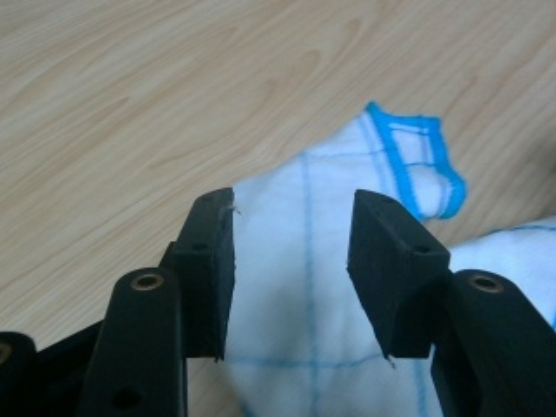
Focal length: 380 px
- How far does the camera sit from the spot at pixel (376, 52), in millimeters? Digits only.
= 262
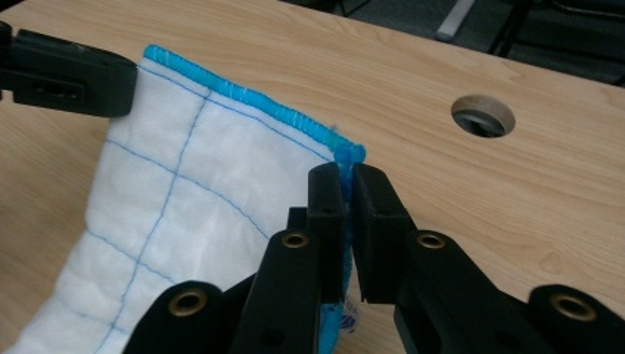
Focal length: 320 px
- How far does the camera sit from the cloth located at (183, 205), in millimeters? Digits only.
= 139
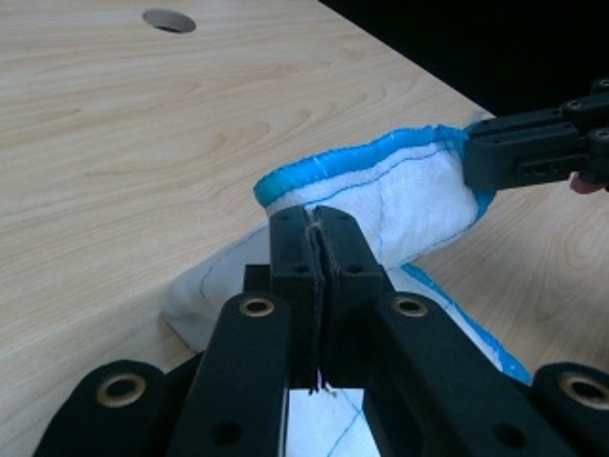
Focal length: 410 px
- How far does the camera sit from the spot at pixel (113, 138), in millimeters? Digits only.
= 249
